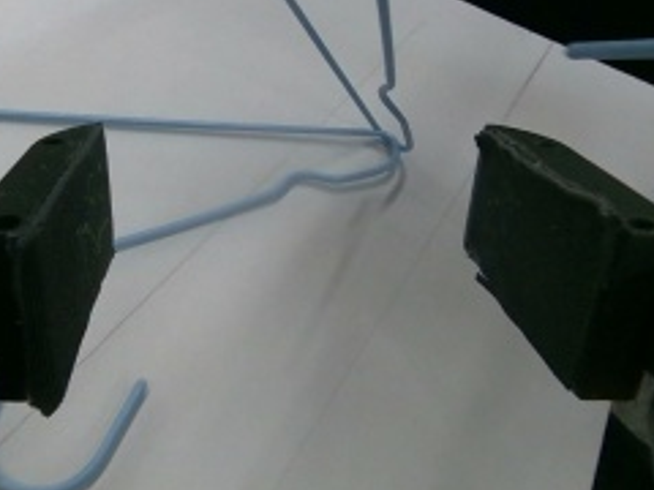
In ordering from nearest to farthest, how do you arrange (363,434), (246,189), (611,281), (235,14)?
(611,281) < (363,434) < (246,189) < (235,14)

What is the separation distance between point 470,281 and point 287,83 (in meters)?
0.171

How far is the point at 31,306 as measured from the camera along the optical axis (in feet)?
0.239

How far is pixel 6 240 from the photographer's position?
6.8 centimetres

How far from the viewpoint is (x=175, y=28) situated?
1.264 feet

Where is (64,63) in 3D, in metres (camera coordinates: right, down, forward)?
(-0.159, -0.110, 0.335)

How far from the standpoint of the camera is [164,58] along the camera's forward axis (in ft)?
1.193

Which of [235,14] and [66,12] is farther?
[235,14]

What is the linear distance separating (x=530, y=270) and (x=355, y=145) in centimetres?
26.7

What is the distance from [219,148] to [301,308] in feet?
0.357

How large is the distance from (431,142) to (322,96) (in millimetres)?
75

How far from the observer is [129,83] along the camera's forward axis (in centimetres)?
34.1

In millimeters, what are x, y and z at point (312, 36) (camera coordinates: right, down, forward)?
(-11, -149, 417)

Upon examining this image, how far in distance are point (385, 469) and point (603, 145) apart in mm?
295

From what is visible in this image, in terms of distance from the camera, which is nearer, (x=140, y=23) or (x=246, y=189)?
(x=246, y=189)

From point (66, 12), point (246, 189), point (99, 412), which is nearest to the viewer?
point (99, 412)

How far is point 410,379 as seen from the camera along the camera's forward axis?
0.897ft

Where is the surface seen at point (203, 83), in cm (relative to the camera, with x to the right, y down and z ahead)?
(-7.8, -10.2, 35.9)

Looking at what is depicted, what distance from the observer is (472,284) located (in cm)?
31.9

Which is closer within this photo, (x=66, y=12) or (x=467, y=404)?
(x=467, y=404)

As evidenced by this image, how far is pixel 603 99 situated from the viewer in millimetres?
465

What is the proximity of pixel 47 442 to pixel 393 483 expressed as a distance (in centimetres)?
13.4

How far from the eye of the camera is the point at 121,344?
0.794 ft
